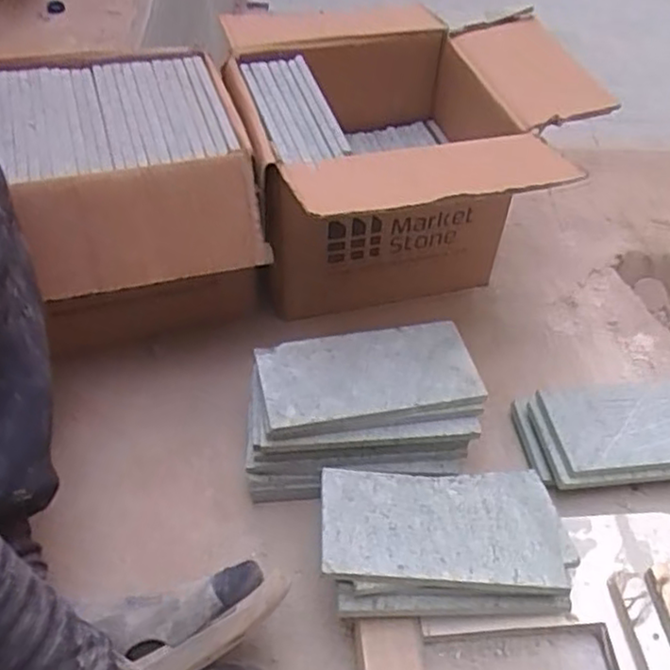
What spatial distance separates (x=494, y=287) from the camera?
2.896 ft

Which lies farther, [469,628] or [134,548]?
[134,548]

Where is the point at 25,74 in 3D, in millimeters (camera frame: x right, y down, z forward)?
(-322, -271, 761)

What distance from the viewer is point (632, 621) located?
1.812 ft

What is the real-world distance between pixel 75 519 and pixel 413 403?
0.344 meters

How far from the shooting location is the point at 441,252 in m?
0.819

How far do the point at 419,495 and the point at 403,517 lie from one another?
0.093 feet

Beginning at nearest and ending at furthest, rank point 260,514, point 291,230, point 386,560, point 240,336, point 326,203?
point 386,560, point 326,203, point 260,514, point 291,230, point 240,336

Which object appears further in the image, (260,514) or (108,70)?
(108,70)

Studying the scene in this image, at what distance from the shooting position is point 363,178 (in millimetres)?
637

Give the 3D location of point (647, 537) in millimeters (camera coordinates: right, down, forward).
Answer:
(292, 189, 624)

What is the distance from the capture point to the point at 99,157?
68.7cm

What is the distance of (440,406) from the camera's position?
62.2cm

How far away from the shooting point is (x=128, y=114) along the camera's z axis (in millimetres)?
739

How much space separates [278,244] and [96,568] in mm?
365

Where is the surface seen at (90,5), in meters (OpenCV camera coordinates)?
(-0.457, -0.616, 1.370)

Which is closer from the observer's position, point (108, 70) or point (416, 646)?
point (416, 646)

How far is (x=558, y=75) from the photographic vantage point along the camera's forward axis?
89.9 cm

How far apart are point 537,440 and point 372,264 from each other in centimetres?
27.0

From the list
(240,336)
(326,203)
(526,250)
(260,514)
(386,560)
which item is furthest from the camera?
(526,250)

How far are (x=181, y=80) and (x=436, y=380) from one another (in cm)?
43.6

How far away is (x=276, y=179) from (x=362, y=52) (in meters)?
0.327

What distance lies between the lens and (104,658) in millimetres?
378
